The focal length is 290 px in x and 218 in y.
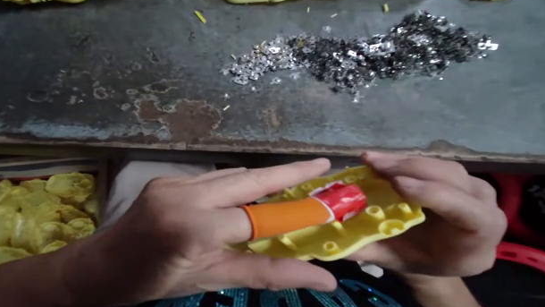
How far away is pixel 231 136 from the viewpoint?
11.84 inches

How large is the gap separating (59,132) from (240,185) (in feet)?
0.883

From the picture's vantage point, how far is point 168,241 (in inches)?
4.46

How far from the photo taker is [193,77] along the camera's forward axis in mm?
329

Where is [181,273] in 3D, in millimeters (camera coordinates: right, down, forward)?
(-41, 71, 124)

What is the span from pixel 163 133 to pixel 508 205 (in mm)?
755

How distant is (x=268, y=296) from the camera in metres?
0.158

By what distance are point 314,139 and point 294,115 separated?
1.64 inches

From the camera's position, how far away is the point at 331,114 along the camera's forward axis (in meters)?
0.318

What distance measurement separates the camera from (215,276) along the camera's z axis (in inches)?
5.19

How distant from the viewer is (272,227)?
0.128 metres

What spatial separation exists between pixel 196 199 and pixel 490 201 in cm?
14.2

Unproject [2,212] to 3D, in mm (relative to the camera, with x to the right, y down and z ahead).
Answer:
(-648, 185, 641)

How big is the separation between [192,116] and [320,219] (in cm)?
22.2

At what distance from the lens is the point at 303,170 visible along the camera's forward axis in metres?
0.165

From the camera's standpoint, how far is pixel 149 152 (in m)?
0.370

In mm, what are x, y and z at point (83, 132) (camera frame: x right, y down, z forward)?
(-204, -30, 298)
